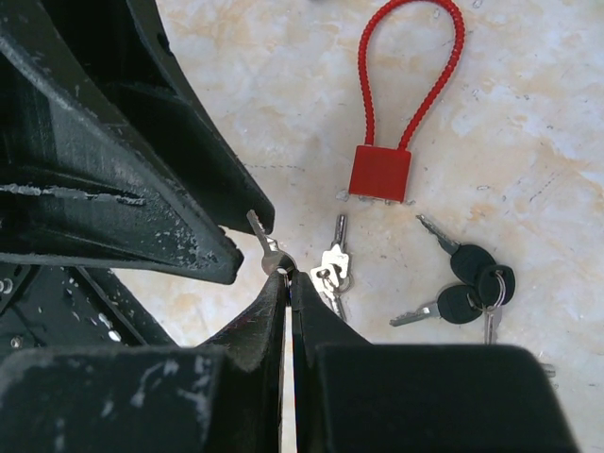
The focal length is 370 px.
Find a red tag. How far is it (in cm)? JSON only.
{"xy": [380, 169], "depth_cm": 22.0}
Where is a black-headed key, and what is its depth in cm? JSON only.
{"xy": [470, 259], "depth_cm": 21.4}
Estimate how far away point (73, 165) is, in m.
0.107
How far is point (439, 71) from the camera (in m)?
0.231
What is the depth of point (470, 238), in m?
0.220
